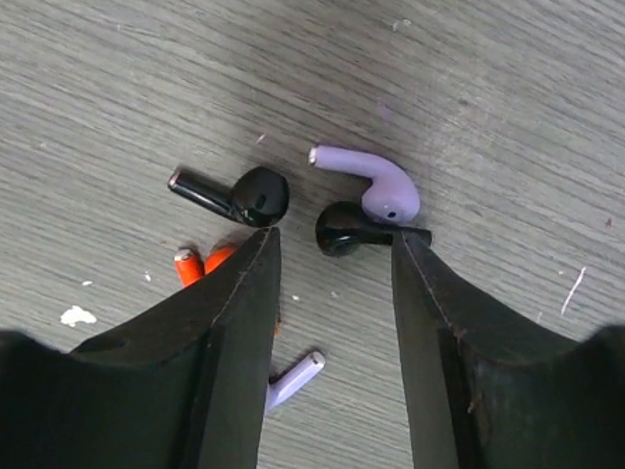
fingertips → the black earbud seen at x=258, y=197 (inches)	1
